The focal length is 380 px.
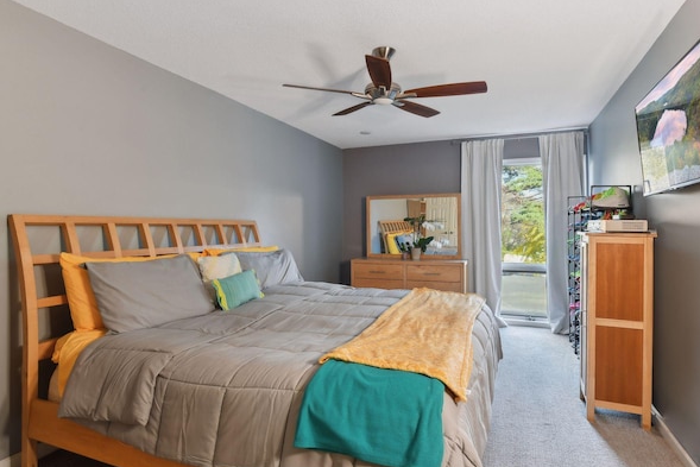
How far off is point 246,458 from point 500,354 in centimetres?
205

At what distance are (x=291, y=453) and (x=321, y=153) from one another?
417 centimetres

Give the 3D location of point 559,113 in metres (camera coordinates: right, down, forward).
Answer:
(2.18, -1.25, 3.89)

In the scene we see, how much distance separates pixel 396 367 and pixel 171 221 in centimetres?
218

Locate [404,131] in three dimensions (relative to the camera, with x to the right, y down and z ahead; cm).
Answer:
(67, -125, 462)

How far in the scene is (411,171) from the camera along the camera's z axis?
526cm

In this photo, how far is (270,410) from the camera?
1.39 metres

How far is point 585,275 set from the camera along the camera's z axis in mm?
2528

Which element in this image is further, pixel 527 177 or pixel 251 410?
pixel 527 177

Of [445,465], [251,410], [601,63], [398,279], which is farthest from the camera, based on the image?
[398,279]

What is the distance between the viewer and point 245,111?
368 centimetres

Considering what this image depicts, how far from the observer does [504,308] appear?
198 inches

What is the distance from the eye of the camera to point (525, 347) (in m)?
3.88

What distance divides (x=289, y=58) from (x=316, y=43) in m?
0.31

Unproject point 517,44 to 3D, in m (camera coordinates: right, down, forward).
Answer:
(1.10, -1.24, 2.46)

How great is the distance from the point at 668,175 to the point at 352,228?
3.98 metres

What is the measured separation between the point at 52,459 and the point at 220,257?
1446 mm

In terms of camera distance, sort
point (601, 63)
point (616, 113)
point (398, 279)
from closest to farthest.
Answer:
point (601, 63), point (616, 113), point (398, 279)

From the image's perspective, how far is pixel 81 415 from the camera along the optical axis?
1.71 meters

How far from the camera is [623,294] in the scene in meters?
2.33

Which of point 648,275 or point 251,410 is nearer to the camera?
point 251,410

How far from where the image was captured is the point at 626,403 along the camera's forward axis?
7.69 feet

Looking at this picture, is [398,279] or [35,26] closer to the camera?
[35,26]
